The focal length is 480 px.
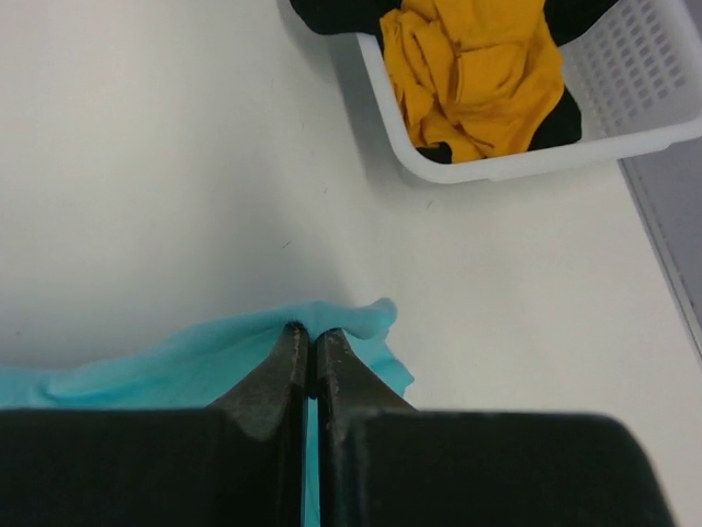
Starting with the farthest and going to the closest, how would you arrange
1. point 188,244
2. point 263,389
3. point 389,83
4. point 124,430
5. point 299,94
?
point 299,94, point 188,244, point 389,83, point 263,389, point 124,430

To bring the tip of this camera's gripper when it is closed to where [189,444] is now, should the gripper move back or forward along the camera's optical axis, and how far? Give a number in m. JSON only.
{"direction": "back", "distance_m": 0.117}

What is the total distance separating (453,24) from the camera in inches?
15.21

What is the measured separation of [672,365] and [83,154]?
0.556 metres

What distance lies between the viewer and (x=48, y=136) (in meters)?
0.411

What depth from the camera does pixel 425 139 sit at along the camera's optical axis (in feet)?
1.275

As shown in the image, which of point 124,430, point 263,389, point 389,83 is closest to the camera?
point 124,430

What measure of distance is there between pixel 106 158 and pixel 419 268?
0.298 meters

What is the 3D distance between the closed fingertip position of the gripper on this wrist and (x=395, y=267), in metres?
0.277

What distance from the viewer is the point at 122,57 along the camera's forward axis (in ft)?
1.457

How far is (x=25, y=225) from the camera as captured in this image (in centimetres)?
38.6

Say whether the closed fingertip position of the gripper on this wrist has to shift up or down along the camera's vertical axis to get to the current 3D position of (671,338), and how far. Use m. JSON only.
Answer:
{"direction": "down", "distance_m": 0.047}

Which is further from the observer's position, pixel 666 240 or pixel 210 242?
pixel 666 240

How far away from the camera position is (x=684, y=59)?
39.6 centimetres

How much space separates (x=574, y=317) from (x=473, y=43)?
247 millimetres

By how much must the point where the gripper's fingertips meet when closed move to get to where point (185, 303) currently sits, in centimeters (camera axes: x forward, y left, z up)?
(23.8, 12.6, -1.3)

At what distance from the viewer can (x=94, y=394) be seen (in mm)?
301

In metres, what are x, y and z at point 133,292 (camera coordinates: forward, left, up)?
(0.383, 0.182, -0.024)

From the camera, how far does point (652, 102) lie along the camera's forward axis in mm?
420

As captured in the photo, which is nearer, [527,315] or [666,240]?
[527,315]

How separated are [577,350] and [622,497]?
434mm

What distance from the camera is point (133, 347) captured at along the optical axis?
1.214ft

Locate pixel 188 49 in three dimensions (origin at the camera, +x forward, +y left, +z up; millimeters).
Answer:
(456, 161, 210)

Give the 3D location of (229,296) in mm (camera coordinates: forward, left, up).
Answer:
(392, 103, -28)

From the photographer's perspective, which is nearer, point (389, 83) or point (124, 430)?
point (124, 430)

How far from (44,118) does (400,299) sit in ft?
1.196

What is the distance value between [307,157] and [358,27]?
12.0 centimetres
